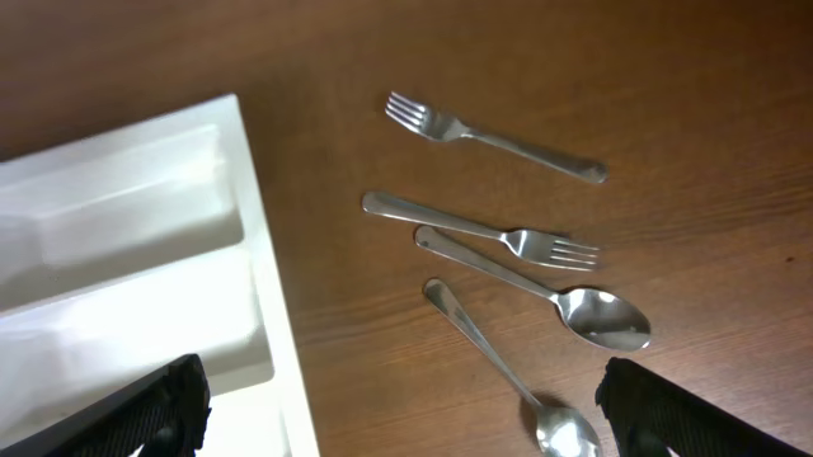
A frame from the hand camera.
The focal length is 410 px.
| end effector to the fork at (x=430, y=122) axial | 28.9 centimetres |
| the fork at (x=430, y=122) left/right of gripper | right |
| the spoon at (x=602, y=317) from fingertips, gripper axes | right by 15.6 centimetres / down by 12.8 centimetres / forward by 19.4 centimetres |
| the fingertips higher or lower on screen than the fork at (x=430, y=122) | lower |
